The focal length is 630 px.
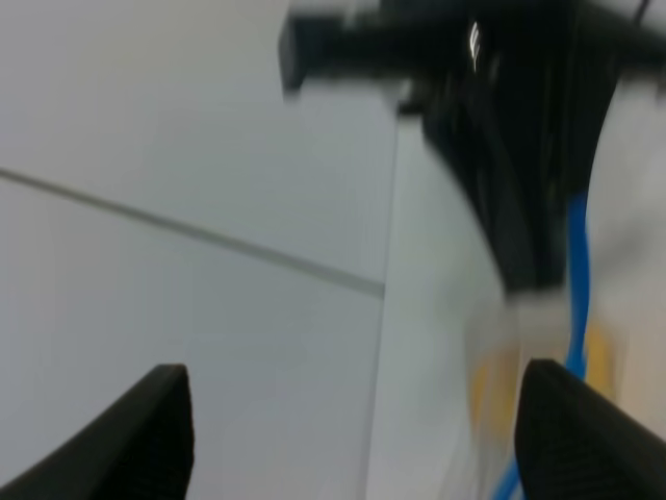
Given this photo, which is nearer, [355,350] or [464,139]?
[464,139]

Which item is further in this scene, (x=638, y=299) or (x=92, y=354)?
(x=92, y=354)

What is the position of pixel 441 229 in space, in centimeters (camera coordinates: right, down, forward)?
(8.6, -2.0, 52.7)

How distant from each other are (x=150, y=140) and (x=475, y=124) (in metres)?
0.41

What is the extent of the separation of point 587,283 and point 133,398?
1.113 ft

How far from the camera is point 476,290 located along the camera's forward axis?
0.47m

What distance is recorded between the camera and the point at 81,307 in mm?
530

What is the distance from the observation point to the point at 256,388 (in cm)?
53.9

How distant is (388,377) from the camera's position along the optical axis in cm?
52.9

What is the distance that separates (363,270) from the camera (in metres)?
0.60

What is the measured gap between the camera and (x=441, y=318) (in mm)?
493

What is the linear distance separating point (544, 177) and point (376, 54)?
6.8cm

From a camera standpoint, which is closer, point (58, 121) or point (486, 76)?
point (486, 76)

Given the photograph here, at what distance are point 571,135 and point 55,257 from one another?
0.45m

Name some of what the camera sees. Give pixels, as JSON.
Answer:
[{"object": "blue strip", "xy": [578, 282]}]

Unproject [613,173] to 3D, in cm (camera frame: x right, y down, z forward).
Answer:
(17.2, -5.0, 39.8)

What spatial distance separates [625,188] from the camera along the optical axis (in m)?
0.39

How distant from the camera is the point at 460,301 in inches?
18.94
